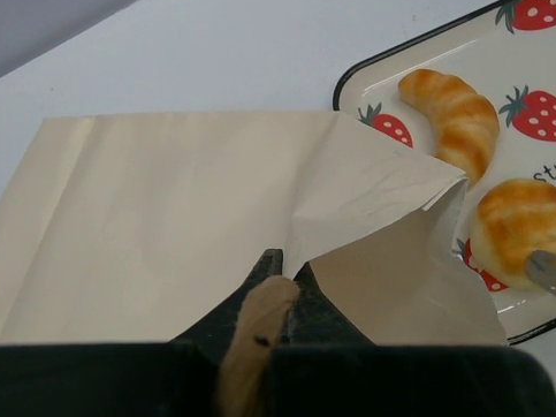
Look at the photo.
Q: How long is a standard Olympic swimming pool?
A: An Olympic swimming pool is 50 metres long.
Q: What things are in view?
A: A paper bag, a strawberry-patterned tray, a croissant, a round roll and parts of a gripper on a white surface.
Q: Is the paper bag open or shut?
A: Open.
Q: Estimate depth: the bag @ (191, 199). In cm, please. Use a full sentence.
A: The bag @ (191, 199) appears at a camera distance of 37.2 centimetres.
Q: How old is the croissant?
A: Can't tell from a photo.
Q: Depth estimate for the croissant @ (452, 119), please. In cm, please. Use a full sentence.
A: The image puts the croissant @ (452, 119) at a depth of 34.4 centimetres.
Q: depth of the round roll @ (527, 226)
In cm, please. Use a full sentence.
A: The z-distance from the camera to the round roll @ (527, 226) is 29.5 centimetres.
